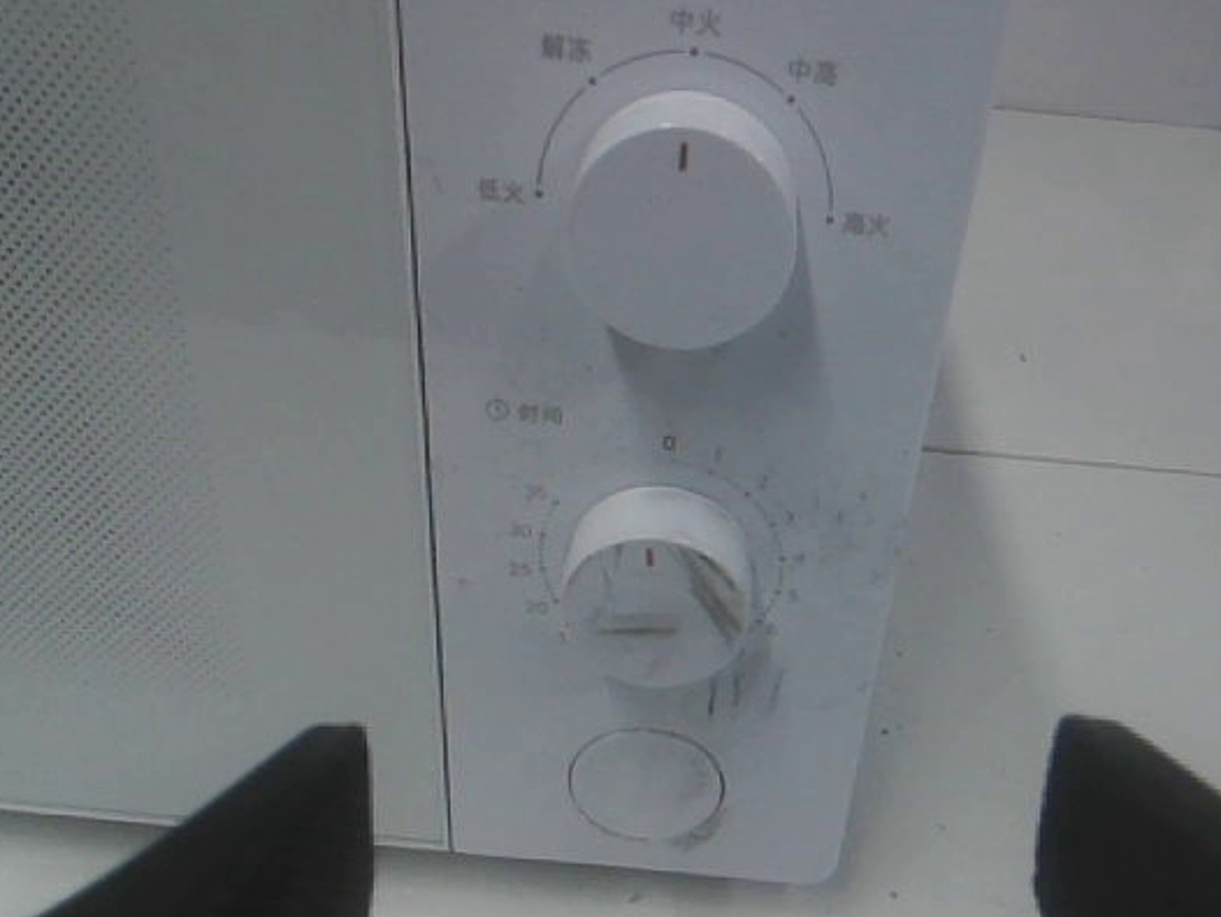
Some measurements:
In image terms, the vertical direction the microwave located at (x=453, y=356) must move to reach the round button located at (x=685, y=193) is up.
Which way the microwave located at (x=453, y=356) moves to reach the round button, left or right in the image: right.
